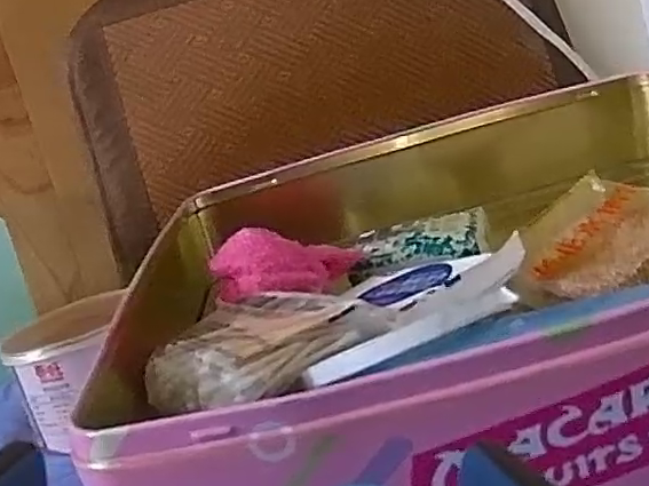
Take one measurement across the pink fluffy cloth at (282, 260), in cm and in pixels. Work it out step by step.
Actual size: about 8.3 cm
Endpoints: (208, 267), (361, 253)
Size in the image = sqrt((361 - 208)^2 + (267 - 253)^2) = 154 px
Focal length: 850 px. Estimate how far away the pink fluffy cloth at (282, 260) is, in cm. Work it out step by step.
Depth = focal length * actual size / size in the image = 850 * 8.3 / 154 = 45.8 cm
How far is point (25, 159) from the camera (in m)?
0.656
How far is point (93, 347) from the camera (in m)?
0.395
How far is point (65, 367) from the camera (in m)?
0.397
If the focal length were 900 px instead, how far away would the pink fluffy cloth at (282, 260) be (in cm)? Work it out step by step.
Depth = focal length * actual size / size in the image = 900 * 8.3 / 154 = 48.5 cm
